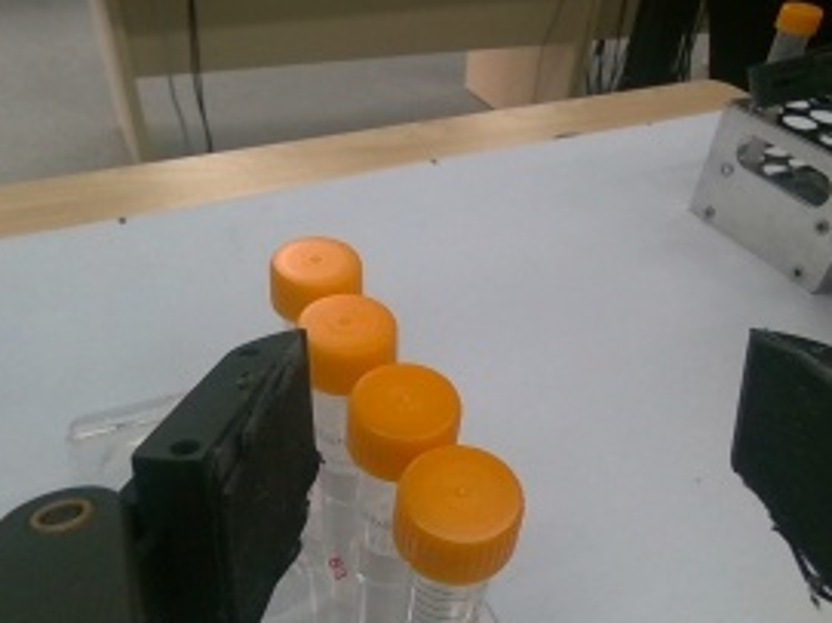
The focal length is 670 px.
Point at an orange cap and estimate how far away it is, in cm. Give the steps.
Position in the image: (458, 504)
Endpoints: (444, 582), (471, 450)
Apparent span = sqrt((471 - 444)^2 + (582 - 450)^2) = 135 px
Physical span ≈ 2.2 cm
Depth = focal length * physical span / apparent span = 670 * 2.2 / 135 = 10.9 cm
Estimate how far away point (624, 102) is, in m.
0.619
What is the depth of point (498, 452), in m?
0.272
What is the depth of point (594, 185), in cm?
44.9
